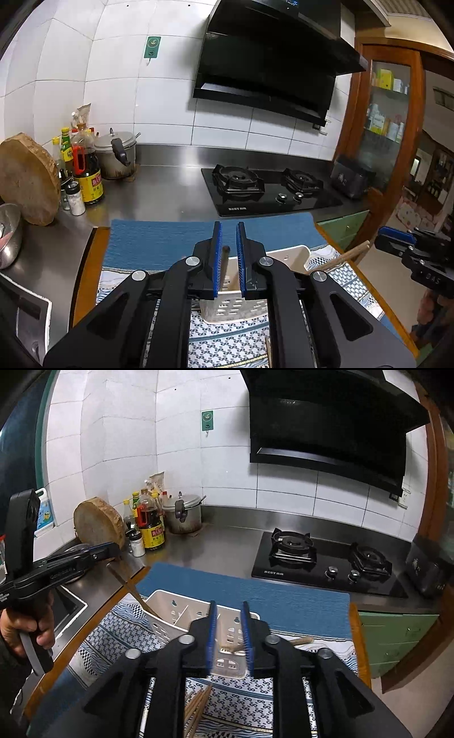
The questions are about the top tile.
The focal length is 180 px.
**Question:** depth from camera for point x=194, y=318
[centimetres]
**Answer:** 25.5cm.

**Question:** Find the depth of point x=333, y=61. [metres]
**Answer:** 0.713m.

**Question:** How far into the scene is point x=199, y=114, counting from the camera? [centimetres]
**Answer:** 87.5cm.

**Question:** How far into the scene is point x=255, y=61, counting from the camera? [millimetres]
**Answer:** 733mm.

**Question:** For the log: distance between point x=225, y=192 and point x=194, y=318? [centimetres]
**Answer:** 55.7cm.

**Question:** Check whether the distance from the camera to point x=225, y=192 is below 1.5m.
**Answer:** Yes.

